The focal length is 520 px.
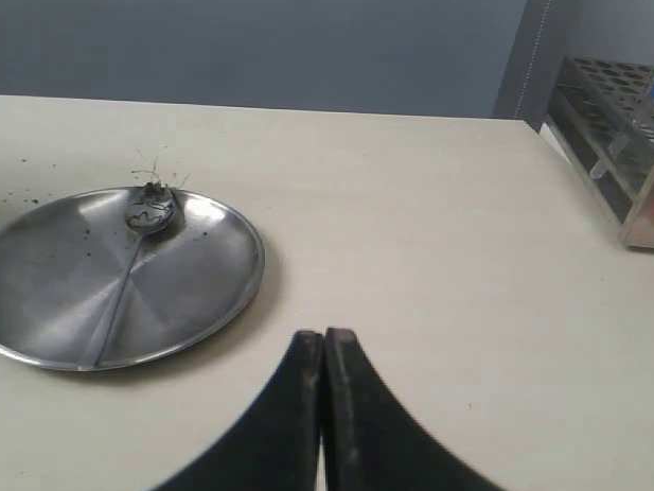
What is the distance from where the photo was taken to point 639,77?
0.580 m

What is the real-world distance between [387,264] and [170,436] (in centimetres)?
21.4

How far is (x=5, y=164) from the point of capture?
19.75 inches

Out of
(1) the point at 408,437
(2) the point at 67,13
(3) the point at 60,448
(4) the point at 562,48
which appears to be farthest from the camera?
(4) the point at 562,48

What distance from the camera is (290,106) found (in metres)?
0.910

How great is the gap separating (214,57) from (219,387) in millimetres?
663

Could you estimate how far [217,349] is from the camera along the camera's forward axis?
350mm

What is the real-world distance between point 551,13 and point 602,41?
144 mm

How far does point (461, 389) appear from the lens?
0.341 meters

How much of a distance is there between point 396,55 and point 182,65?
0.356 metres

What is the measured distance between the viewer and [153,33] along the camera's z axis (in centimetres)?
81.5

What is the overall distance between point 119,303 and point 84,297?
25 millimetres

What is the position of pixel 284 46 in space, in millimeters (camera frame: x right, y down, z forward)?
(-69, -326, 846)

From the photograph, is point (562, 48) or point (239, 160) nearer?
point (239, 160)

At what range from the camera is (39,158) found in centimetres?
51.8

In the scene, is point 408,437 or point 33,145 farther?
point 33,145

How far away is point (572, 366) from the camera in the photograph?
36.4 cm

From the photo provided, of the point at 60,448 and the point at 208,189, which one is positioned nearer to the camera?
the point at 60,448

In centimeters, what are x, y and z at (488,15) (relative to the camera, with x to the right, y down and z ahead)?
(26.5, -37.9, 85.5)

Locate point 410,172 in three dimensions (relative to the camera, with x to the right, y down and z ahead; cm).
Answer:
(9.1, -8.0, 56.6)

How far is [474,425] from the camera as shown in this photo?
32.1 cm

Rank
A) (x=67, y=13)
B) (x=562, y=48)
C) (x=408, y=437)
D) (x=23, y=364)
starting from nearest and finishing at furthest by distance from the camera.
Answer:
1. (x=408, y=437)
2. (x=23, y=364)
3. (x=67, y=13)
4. (x=562, y=48)

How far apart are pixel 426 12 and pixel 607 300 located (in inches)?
23.38
